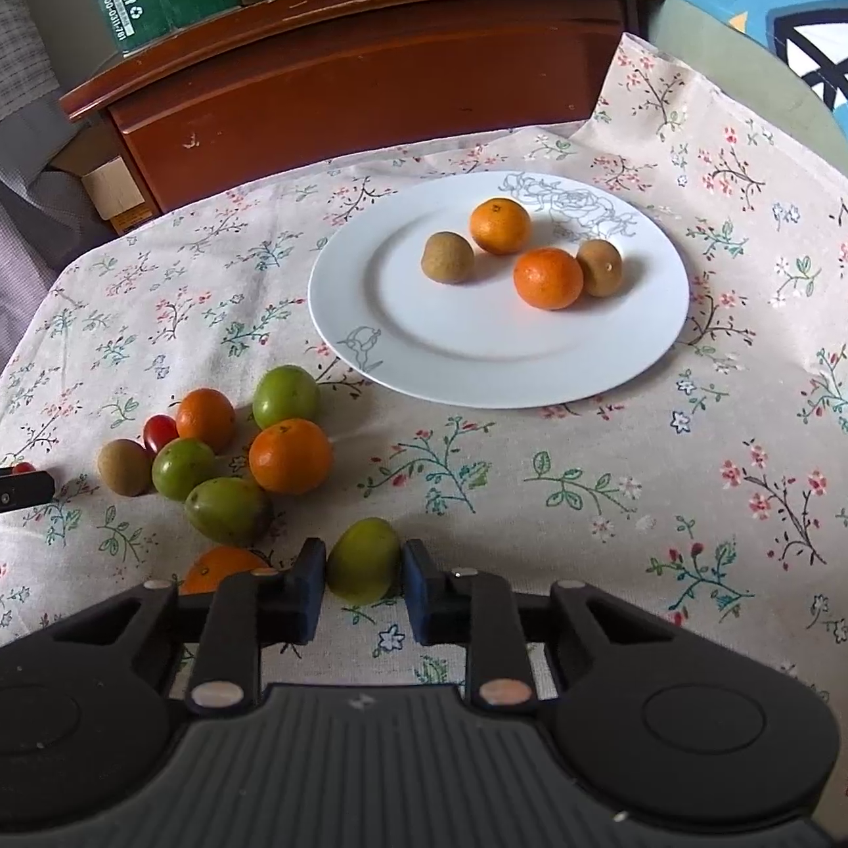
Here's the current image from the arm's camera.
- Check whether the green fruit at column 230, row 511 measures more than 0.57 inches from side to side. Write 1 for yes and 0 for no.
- 1
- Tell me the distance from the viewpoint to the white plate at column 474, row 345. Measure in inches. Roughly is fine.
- Maybe 9 inches.
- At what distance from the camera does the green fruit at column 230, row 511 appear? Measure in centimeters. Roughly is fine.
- The green fruit at column 230, row 511 sits about 18 centimeters away.
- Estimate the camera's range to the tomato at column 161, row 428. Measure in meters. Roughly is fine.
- Close to 0.23 meters.
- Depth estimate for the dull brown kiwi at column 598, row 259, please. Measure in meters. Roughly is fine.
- Close to 0.20 meters.
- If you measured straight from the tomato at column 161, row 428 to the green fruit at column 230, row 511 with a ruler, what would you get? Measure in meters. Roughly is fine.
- It comes to 0.07 meters.
